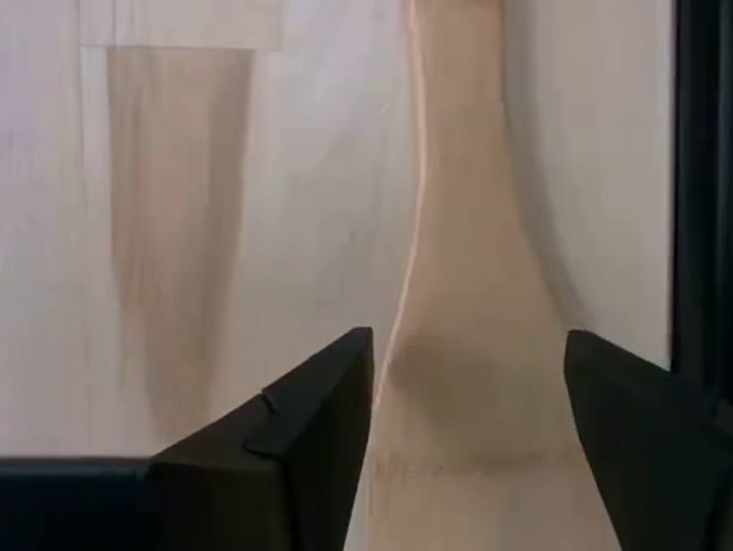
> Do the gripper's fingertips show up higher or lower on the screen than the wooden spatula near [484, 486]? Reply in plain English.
In the picture, the gripper's fingertips appear higher than the wooden spatula near [484, 486].
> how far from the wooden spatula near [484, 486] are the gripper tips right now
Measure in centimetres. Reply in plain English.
From the fingertips, the distance to the wooden spatula near [484, 486] comes to 4.3 centimetres.
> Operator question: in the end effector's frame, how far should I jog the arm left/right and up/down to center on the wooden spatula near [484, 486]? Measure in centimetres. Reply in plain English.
In the end effector's frame, pointing the fingers straight at the wooden spatula near [484, 486] calls for a shift of 0.6 centimetres to the right and 4.2 centimetres down.
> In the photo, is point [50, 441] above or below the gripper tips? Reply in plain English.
In the photo, point [50, 441] is below the gripper tips.
